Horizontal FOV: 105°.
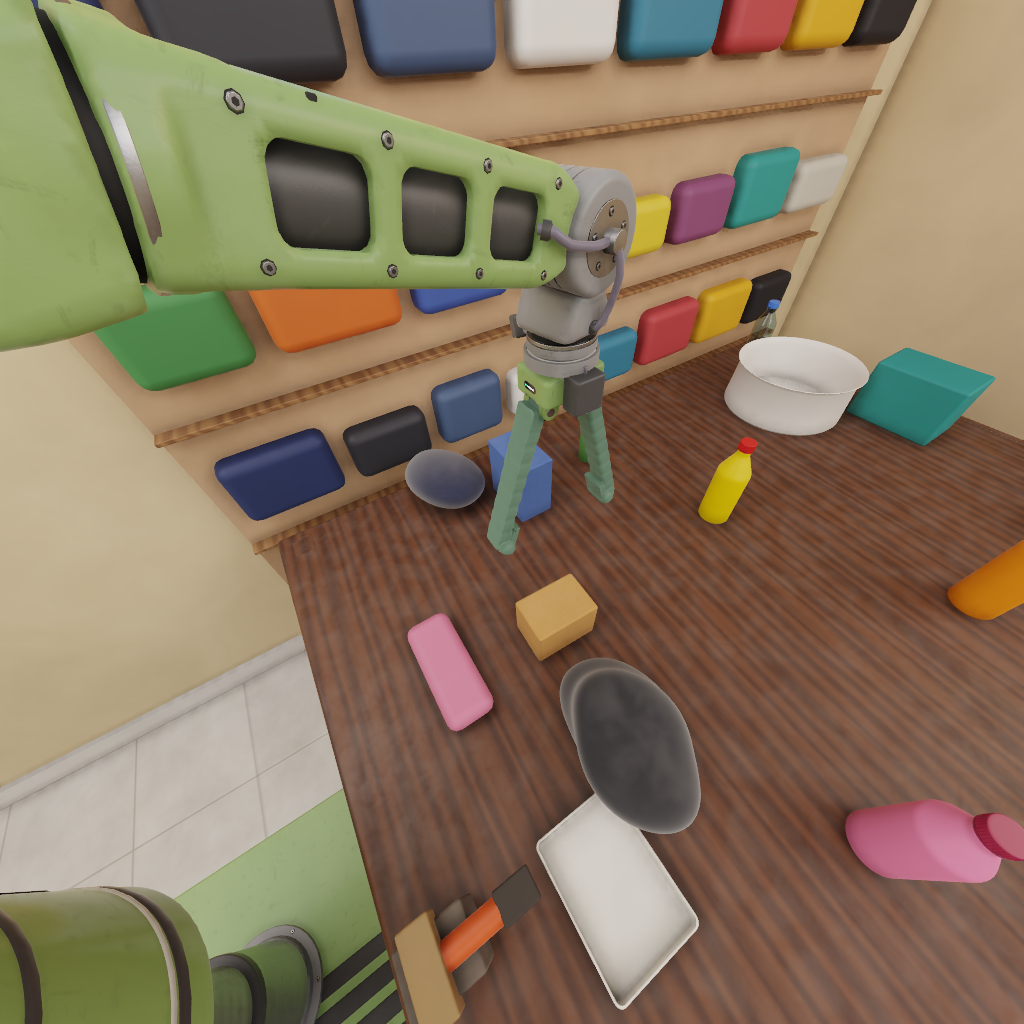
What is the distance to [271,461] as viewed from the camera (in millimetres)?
984

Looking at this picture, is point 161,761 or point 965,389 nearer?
point 965,389

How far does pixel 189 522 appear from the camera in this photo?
1.107m

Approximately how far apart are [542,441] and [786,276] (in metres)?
1.400

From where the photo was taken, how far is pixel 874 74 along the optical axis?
51.46 inches

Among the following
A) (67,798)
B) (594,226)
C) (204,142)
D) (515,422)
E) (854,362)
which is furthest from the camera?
(67,798)

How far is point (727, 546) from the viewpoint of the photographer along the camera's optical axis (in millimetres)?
926

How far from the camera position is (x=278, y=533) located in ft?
3.899

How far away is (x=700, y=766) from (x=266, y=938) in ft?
2.924

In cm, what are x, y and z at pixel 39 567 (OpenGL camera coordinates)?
(-118.0, -13.9, -97.9)

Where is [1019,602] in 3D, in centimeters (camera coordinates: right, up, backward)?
(93.6, -16.7, -72.3)

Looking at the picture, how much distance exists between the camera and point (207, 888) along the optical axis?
81.8 centimetres

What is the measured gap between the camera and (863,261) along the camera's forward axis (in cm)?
176.7

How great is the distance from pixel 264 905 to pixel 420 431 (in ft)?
3.690

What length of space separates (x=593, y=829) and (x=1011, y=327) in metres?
2.317

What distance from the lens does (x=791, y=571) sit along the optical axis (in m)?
0.873

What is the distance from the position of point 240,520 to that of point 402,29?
1.102 m

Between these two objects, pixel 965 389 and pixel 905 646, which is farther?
pixel 965 389

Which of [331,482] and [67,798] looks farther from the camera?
[67,798]

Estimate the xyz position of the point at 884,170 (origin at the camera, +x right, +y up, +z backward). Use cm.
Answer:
(151.9, 139.2, -159.8)

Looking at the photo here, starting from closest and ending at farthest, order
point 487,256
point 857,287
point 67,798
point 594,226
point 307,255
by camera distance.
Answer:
point 307,255
point 487,256
point 594,226
point 67,798
point 857,287

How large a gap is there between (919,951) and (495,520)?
0.771m

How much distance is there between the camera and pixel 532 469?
0.888 metres
